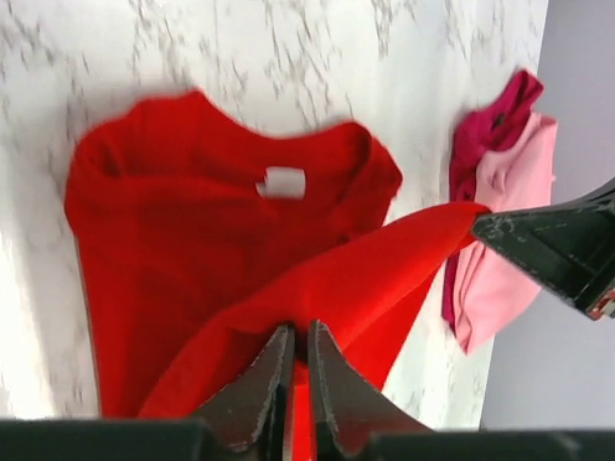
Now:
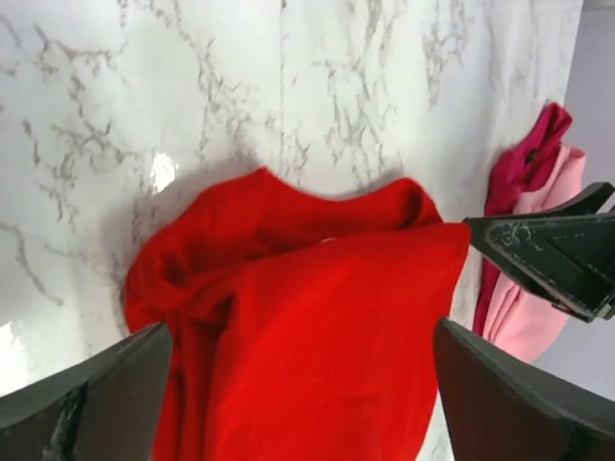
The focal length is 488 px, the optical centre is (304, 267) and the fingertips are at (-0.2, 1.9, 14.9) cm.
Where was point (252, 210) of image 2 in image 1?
[189, 129]
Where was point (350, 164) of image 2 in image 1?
[293, 99]
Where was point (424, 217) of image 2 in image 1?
[374, 162]
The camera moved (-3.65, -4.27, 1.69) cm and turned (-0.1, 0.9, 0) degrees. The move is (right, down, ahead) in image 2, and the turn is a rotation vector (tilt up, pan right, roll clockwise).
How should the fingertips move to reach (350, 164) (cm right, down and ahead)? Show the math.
Same point in image 1: (293, 99)
Lens distortion: small
With the camera's turn undone = (293, 99) rotated by (0.1, -0.9, 0) degrees = (285, 98)
Parallax in y = 98 - 164 = -66 px
Pixels from centre = 98 - 267 = -169 px
Depth = (focal length · move down - pixels from centre · move ahead) / parallax = (488 · (-4.27) - (-169) · 1.69) / (-66) = (-2083.76 - (-285.61)) / (-66) = -1798.15 / (-66) = 27.2 cm
Right of the camera = (x - centre x) · depth / focal length = (350 - 304) · 27.2 / 488 = 2.6 cm
Down from the camera = (y - centre y) · depth / focal length = (164 - 267) · 27.2 / 488 = -5.7 cm
Offset = (right, down, depth) - fingertips = (2.6, -5.7, 27.2) - (-0.2, 1.9, 14.9) = (2.8, -7.6, 12.3) cm
Between the fingers? no
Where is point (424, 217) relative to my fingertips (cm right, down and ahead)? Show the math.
Same point in image 1: (374, 162)
Lens distortion: small
With the camera's turn undone = (374, 162) rotated by (0.1, -0.9, 0) degrees = (366, 161)
Parallax in x = 366 - 424 = -58 px
Pixels from centre = 366 - 304 = 62 px
Depth = (focal length · move right - pixels from centre · move ahead) / parallax = (488 · (-3.65) - 62 · 1.69) / (-58) = (-1781.2 - 104.78) / (-58) = -1885.98 / (-58) = 32.5 cm
Right of the camera = (x - centre x) · depth / focal length = (424 - 304) · 32.5 / 488 = 8.0 cm
Down from the camera = (y - centre y) · depth / focal length = (217 - 267) · 32.5 / 488 = -3.3 cm
Offset = (right, down, depth) - fingertips = (8.0, -3.3, 32.5) - (-0.2, 1.9, 14.9) = (8.2, -5.2, 17.6) cm
Between the fingers? no
